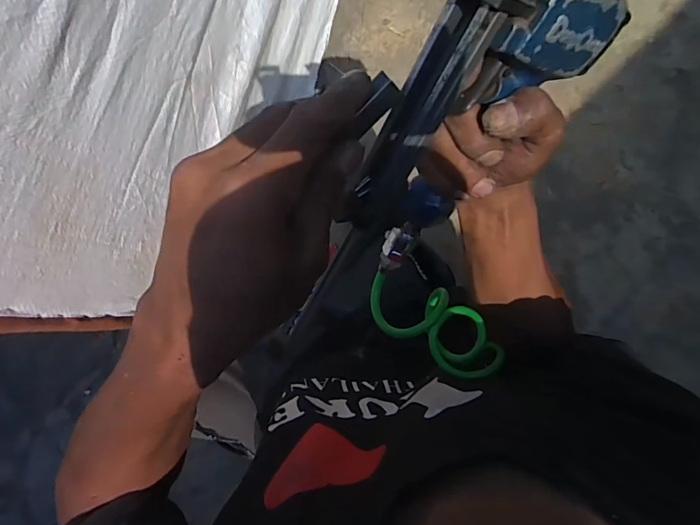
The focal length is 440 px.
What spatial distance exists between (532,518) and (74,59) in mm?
504

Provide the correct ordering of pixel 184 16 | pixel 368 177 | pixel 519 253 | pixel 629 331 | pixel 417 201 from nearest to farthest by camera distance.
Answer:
pixel 368 177, pixel 417 201, pixel 519 253, pixel 184 16, pixel 629 331

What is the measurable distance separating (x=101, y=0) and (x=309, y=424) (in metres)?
0.433

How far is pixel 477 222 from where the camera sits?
0.357m

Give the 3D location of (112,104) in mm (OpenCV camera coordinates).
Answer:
(-245, -164, 467)

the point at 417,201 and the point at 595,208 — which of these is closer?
the point at 417,201

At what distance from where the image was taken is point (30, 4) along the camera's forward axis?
0.360 m

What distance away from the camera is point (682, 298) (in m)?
0.787

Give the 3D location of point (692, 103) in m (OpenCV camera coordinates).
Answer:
(0.676, -0.313, 0.839)

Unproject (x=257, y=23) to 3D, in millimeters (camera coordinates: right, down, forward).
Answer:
(-136, -353, 656)

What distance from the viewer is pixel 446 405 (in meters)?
0.322

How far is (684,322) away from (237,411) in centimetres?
78.9

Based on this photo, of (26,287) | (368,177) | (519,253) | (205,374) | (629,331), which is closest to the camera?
(205,374)

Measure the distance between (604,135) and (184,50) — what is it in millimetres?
750

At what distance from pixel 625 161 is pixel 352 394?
739 millimetres

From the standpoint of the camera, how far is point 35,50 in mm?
373

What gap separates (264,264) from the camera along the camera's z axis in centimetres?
18.9

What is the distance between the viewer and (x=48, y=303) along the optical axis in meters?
0.459

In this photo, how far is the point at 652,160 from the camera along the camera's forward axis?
32.84 inches

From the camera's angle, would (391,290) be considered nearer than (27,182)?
No

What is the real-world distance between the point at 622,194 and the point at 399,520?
0.830 metres

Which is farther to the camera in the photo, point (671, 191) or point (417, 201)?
point (671, 191)

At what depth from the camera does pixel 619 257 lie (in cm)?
83.1
